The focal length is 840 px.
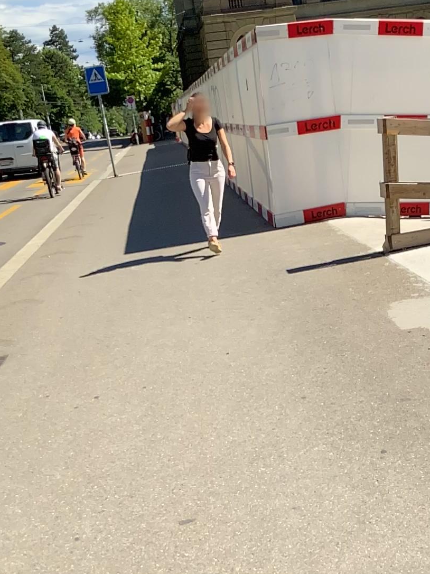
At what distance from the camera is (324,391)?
3924 millimetres

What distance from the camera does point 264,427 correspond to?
3616mm

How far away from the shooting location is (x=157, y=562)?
8.76ft

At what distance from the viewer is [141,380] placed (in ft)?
14.7

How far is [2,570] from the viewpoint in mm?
2773

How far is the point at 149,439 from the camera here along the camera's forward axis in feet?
12.1

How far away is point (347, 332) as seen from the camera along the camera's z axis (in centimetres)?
476

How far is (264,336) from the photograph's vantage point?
4.92m
